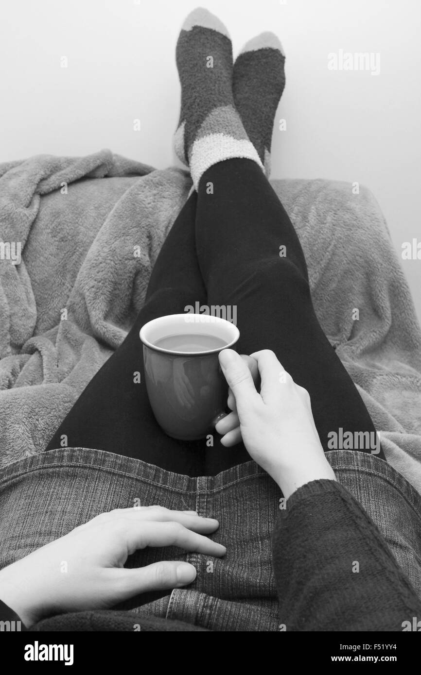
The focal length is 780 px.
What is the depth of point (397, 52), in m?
1.150
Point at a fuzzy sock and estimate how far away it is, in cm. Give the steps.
Pixel: (208, 98)
Edge pixels: (197, 187), (200, 8)
Apparent size = √((200 − 197)² + (187 − 8)²) = 179 px
Physical size ≈ 25.4 cm
Depth = focal length × physical size / apparent size = 780 × 25.4 / 179 = 110.7 cm
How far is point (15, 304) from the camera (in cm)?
98.0
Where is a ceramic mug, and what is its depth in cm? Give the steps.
Pixel: (186, 371)
Edge pixels: (186, 440), (188, 313)
Apparent size = √((188 − 186)² + (440 − 313)²) = 127 px
Physical size ≈ 10.3 cm
Depth = focal length × physical size / apparent size = 780 × 10.3 / 127 = 63.3 cm
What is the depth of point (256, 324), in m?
0.731
